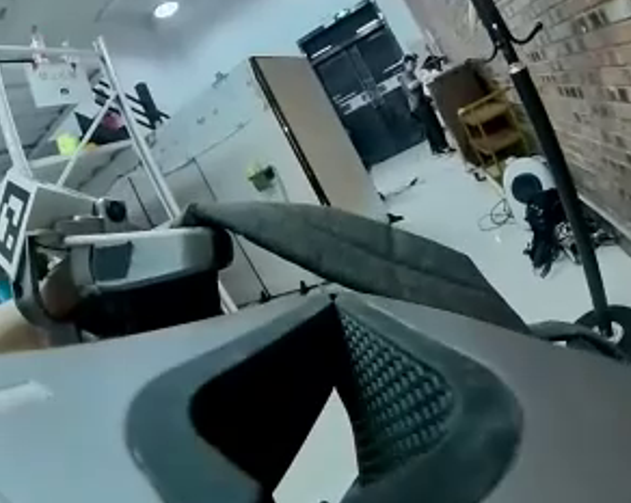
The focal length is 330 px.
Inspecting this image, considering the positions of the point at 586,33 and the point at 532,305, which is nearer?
the point at 586,33

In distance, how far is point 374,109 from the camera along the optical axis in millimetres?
5251

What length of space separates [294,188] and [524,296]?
1599 millimetres

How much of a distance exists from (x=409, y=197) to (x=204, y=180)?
2.13m

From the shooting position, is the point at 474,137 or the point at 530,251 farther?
the point at 474,137

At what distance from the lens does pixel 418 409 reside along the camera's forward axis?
8.4 cm

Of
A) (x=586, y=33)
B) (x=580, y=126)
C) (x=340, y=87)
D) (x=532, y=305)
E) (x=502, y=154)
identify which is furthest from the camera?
(x=340, y=87)

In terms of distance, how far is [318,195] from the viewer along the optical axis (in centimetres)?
230.6

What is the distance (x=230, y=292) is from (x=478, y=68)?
296.7 centimetres

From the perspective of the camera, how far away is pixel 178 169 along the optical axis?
106.86 inches

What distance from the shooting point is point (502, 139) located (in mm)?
1913

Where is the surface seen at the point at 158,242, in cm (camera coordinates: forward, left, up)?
(18.5, 9.0, 0.1)

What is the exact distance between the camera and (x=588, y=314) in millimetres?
1058

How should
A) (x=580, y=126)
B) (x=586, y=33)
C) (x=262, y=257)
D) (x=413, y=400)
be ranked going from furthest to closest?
1. (x=262, y=257)
2. (x=580, y=126)
3. (x=586, y=33)
4. (x=413, y=400)

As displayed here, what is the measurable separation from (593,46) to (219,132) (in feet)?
7.79

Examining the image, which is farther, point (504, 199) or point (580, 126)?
point (504, 199)

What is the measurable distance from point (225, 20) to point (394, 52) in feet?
11.36

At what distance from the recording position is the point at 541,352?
7.6 cm

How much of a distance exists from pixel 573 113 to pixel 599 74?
1.286 feet

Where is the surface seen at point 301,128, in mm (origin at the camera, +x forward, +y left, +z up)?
(2306, 115, 902)

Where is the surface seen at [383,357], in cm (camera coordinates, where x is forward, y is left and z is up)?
(9.4, -1.9, -3.0)

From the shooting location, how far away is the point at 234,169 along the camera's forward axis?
2463mm

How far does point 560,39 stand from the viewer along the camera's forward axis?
78.5cm
